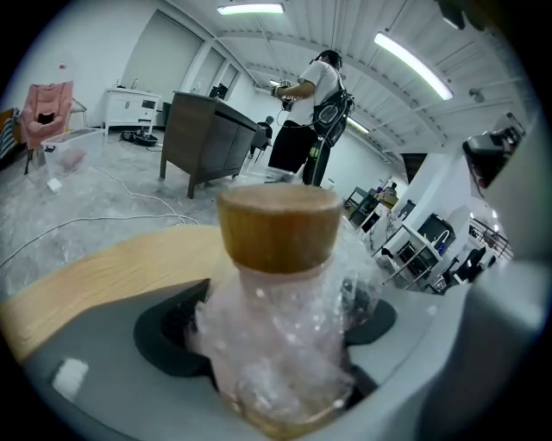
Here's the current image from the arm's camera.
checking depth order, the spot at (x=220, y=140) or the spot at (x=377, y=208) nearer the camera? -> Looks like the spot at (x=220, y=140).
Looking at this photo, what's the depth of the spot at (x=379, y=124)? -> Maybe 2.76 meters.
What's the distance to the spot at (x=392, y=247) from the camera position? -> It's about 1.85 meters away.
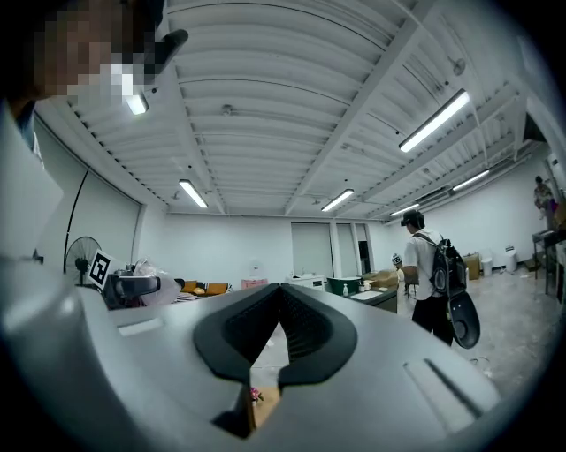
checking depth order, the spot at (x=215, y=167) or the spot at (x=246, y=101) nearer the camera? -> Looks like the spot at (x=246, y=101).
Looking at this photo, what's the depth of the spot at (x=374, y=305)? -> Maybe 1.28 meters.
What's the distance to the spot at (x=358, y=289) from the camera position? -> It's about 1.74 meters away.
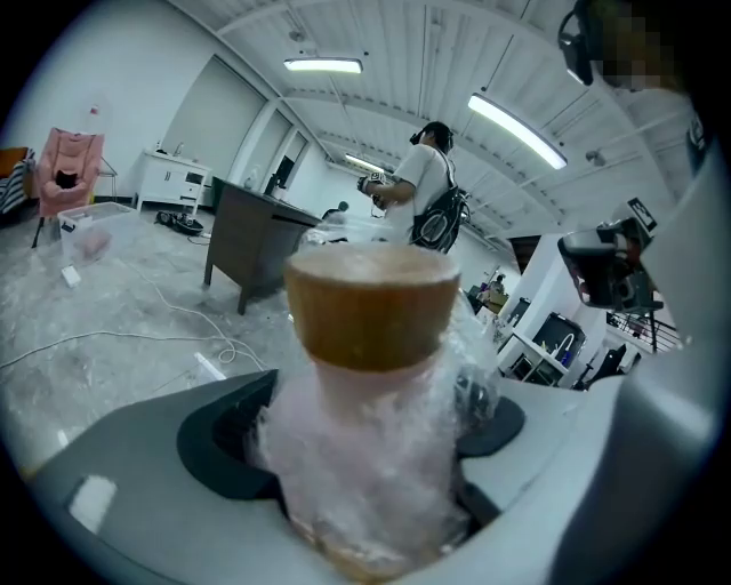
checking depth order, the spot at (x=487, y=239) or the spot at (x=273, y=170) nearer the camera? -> Looks like the spot at (x=273, y=170).
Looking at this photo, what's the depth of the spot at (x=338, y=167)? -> Maybe 4.87 meters.
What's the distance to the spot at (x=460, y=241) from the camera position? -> It's about 5.08 meters away.
